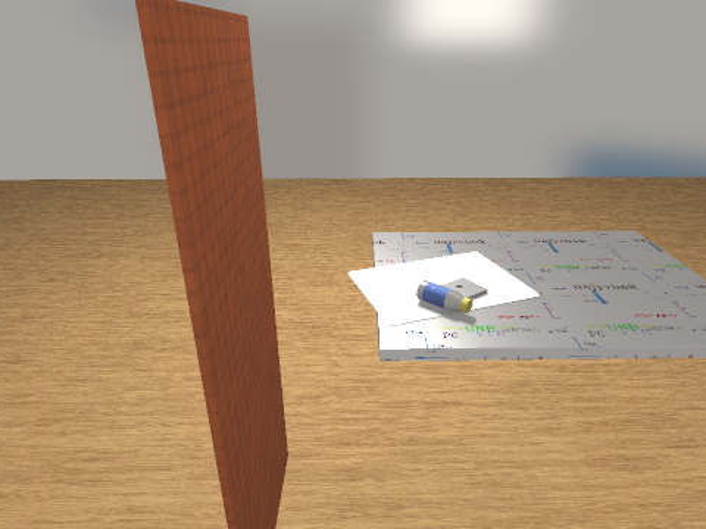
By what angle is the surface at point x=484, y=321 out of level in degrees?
0

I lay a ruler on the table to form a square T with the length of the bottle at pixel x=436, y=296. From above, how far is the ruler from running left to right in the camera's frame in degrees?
49

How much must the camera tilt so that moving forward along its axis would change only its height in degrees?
65

